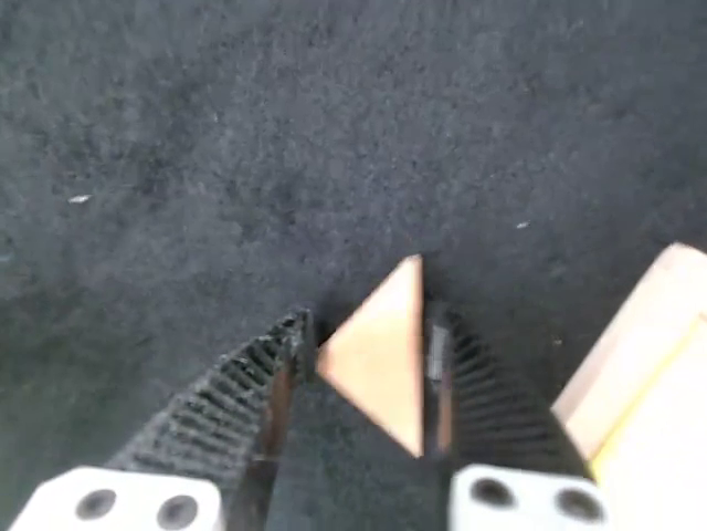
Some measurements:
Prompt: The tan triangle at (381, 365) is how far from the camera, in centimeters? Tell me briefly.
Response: The camera is separated from the tan triangle at (381, 365) by 12.2 centimeters.

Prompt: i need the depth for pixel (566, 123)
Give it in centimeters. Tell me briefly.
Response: The estimated depth of pixel (566, 123) from the camera is 10.9 centimeters.

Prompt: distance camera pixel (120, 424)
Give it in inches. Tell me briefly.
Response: The distance between the lens and pixel (120, 424) is 5.4 inches.

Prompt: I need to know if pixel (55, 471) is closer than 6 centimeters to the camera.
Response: No

